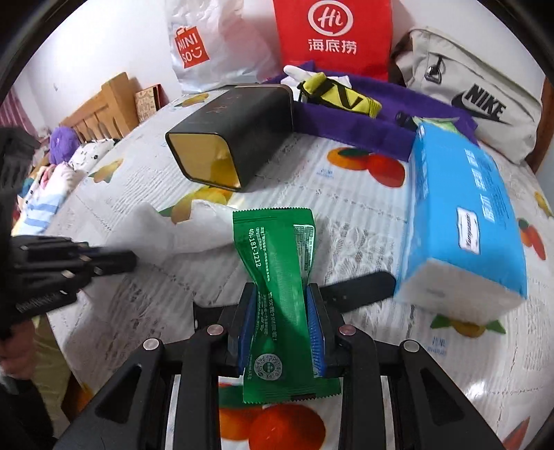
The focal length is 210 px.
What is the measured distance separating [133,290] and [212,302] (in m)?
0.075

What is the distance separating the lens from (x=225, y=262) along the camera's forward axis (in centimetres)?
14.8

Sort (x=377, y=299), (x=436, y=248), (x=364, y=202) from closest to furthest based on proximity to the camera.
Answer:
(x=436, y=248), (x=377, y=299), (x=364, y=202)

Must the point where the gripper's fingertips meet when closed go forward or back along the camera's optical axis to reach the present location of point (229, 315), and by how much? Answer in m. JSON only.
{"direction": "back", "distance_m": 0.042}

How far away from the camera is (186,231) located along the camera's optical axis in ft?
0.503

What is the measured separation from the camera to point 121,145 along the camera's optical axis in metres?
0.310

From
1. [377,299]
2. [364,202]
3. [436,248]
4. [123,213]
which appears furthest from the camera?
[123,213]

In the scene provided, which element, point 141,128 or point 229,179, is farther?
point 141,128

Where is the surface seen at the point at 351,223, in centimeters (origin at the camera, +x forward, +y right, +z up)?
(15.9, 5.5, 0.9)

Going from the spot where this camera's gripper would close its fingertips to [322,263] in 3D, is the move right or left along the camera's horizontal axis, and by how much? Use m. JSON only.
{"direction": "right", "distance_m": 0.026}

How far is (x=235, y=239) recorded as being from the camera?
13.5cm

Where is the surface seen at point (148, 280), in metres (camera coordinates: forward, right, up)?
(0.143, -0.106, -0.036)

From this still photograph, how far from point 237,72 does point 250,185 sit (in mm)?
337

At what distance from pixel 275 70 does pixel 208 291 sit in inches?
18.80

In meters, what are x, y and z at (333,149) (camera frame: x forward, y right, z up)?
(0.214, 0.057, 0.093)

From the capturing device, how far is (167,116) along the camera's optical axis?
0.344 meters

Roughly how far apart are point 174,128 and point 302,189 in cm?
13.1

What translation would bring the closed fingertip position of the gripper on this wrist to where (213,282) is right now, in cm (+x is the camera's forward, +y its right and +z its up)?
(1.0, -4.8, 0.4)

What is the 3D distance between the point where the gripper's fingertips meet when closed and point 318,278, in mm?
26

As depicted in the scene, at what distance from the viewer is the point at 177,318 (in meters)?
0.126

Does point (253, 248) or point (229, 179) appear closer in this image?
point (253, 248)

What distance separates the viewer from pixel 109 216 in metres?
0.193

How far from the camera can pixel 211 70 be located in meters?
0.329

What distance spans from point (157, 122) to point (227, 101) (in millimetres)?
276

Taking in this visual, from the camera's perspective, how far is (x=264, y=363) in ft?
0.325

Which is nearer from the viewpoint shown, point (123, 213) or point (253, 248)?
point (253, 248)

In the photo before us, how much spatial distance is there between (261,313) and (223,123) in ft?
0.459
